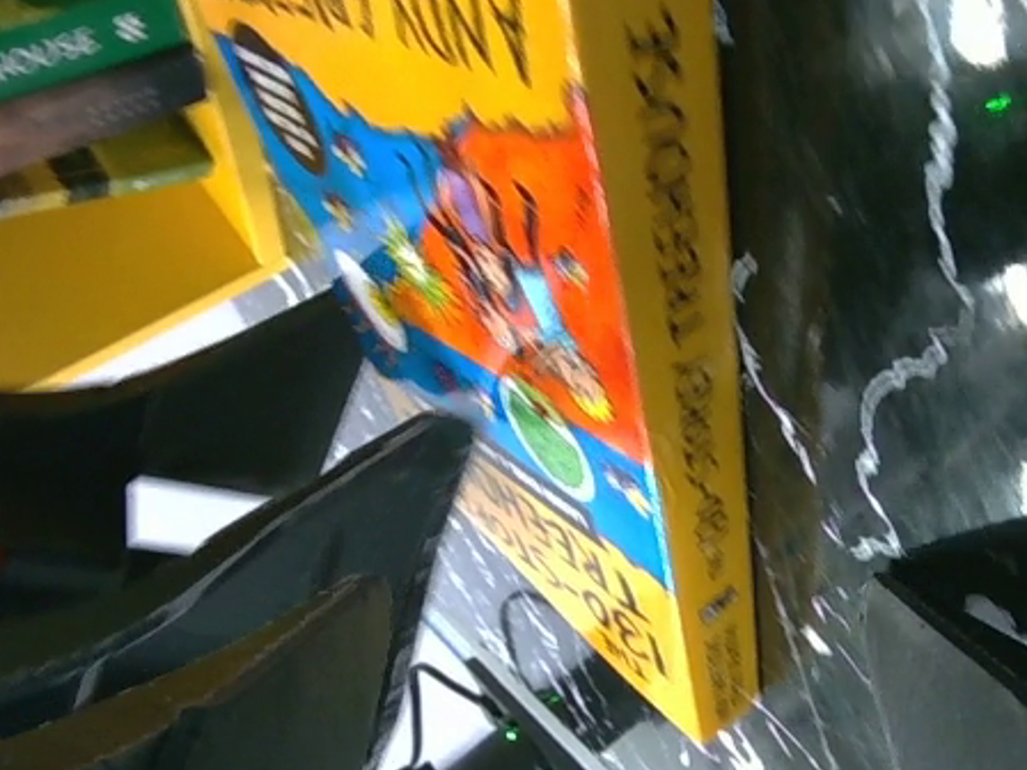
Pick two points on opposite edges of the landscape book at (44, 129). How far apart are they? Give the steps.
Actual size ≈ 1.8 cm
Opposite edges: (32, 94), (53, 154)
Size in the image = √((53 − 32)² + (154 − 94)²) = 64 px
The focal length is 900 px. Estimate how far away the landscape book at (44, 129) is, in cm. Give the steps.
Distance from the camera = focal length × actual size ÷ size in the image = 900 × 1.8 ÷ 64 = 25.3 cm
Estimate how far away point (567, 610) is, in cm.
24.8
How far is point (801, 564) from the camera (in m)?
0.172
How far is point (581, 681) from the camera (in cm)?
42.2
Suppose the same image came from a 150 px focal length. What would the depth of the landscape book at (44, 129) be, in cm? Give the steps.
Distance from the camera = focal length × actual size ÷ size in the image = 150 × 1.8 ÷ 64 = 4.2 cm
